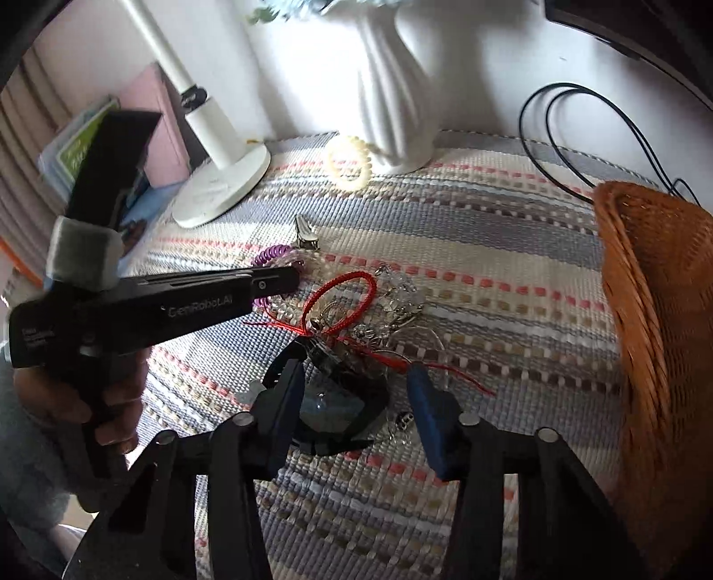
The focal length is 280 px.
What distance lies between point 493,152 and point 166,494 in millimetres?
331

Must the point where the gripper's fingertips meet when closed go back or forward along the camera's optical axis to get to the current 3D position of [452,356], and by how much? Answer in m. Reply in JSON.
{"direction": "forward", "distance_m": 0.024}

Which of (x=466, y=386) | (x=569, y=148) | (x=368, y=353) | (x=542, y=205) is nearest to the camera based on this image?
(x=466, y=386)

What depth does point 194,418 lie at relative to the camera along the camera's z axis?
6.83 inches

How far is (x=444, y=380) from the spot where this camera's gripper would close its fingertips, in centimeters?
5.4

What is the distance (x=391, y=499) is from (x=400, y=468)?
2.0cm

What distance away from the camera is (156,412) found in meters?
0.183

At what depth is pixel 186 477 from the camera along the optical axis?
0.057m

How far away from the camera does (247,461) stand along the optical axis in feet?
0.203

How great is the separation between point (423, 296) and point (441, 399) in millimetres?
98

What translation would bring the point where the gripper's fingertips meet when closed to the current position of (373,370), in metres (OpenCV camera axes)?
(0.010, 0.007, 0.031)

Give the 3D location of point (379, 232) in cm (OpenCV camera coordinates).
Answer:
(1.9, -5.2, 21.2)

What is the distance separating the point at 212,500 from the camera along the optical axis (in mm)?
43

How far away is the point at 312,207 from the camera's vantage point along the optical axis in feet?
0.816

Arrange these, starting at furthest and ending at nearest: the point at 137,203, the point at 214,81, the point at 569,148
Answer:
the point at 137,203
the point at 214,81
the point at 569,148

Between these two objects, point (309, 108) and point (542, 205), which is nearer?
point (542, 205)

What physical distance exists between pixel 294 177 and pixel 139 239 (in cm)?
31.2

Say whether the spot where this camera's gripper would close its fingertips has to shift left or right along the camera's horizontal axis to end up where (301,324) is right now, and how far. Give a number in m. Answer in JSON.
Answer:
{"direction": "left", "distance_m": 0.038}

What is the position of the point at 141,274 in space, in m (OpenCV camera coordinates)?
(-0.293, -0.033, 0.291)

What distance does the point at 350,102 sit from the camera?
0.590 ft

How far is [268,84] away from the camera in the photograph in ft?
0.911

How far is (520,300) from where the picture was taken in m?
0.156

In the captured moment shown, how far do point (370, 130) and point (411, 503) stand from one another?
261 millimetres

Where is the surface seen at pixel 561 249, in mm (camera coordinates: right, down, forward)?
(156, -37, 163)

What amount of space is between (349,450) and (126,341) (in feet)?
0.372

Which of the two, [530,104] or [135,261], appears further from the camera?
[135,261]

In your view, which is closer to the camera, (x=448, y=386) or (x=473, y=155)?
(x=448, y=386)
